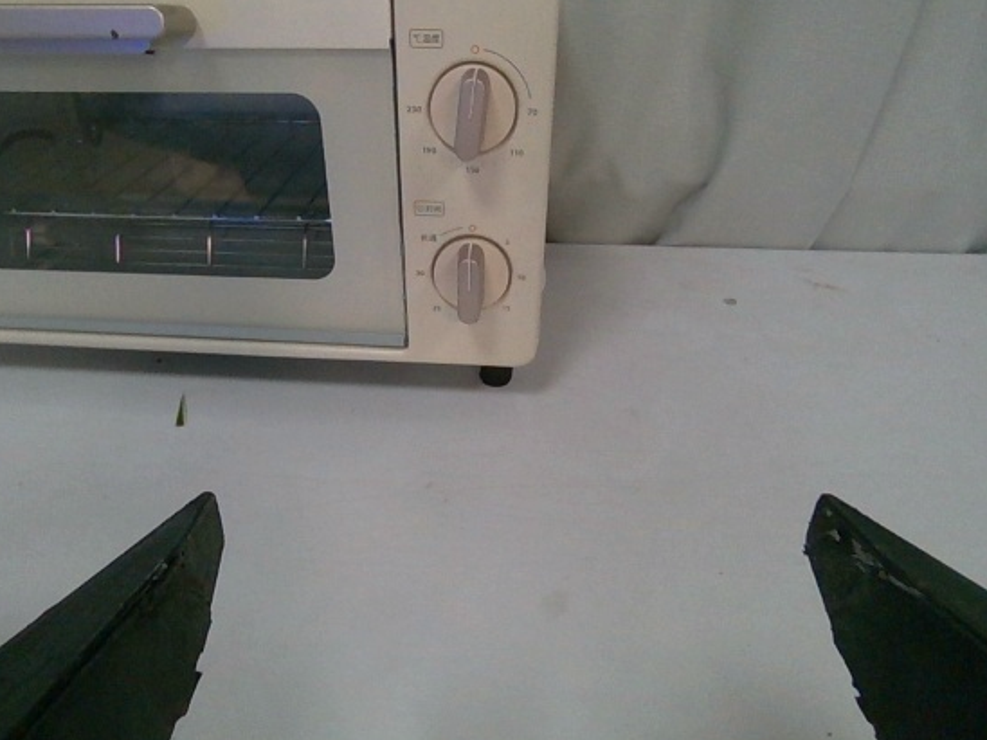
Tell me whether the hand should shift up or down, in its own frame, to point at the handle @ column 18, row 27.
The gripper should go up.
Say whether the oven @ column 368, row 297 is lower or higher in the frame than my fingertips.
In the frame, the oven @ column 368, row 297 appears higher than the fingertips.
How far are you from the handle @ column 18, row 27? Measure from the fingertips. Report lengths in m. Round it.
Distance is 0.29 metres.
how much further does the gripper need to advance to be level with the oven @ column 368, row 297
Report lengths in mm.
236 millimetres.
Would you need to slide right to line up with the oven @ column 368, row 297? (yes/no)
No
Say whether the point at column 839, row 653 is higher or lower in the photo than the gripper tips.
The point at column 839, row 653 is lower in the photo.
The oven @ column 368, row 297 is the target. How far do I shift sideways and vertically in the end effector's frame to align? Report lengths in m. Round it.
The gripper should go 0.04 metres to the left and 0.08 metres down.
